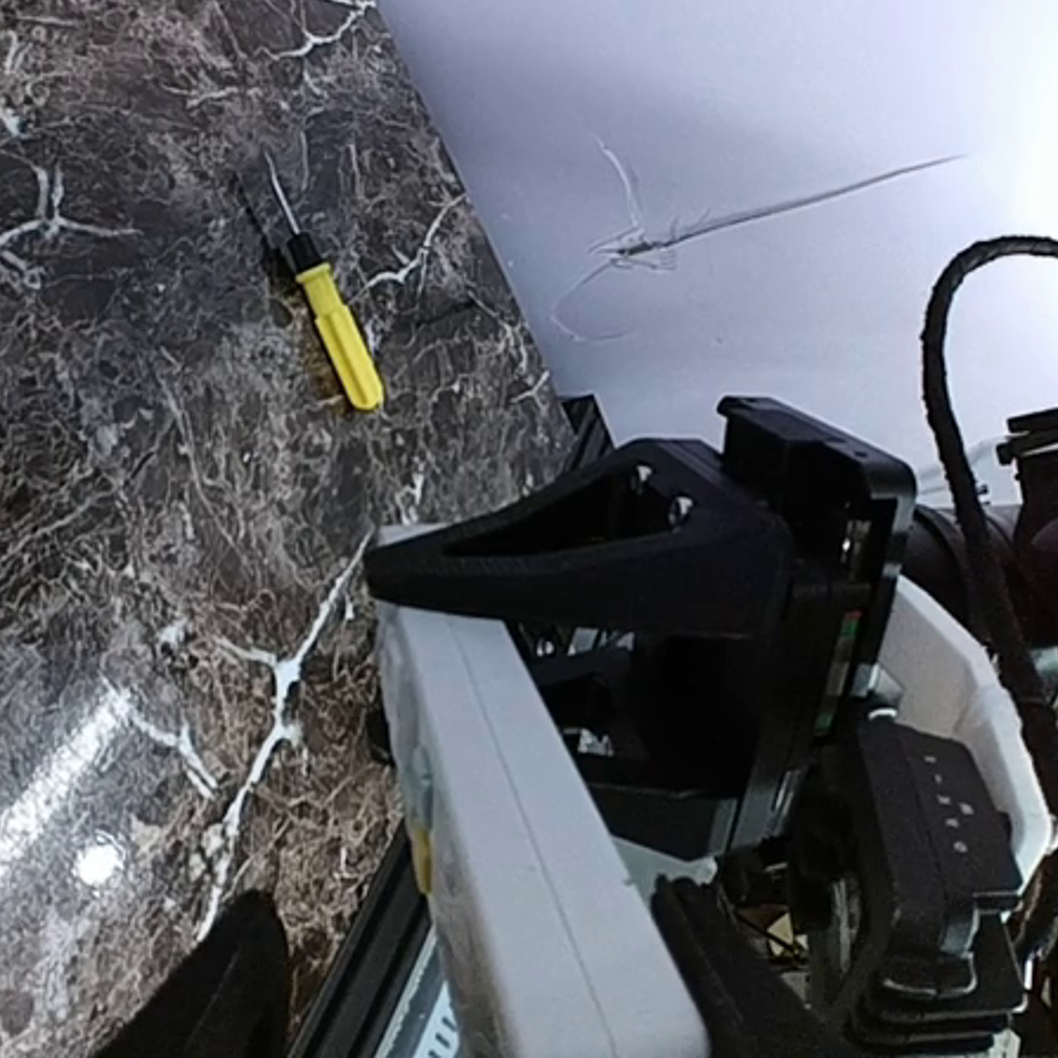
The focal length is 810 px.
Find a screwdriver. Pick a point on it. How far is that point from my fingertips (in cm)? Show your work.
Where the fingertips would meet: at (470, 923), depth: about 9.2 cm
Screwdriver: at (346, 349), depth: about 42.1 cm
Forward = object depth - fingertip depth = 42.1 - 9.2 = 32.9 cm
Right of the fingertips: about -5.7 cm
Down from the fingertips: about -13.0 cm
Distance = sqrt(forward^2 + right^2 + down^2) = sqrt(32.9^2 + (-5.7)^2 + (-13.0)^2) = 35.8 cm
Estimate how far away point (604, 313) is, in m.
0.718
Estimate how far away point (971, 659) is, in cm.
12.3
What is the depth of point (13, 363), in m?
0.263
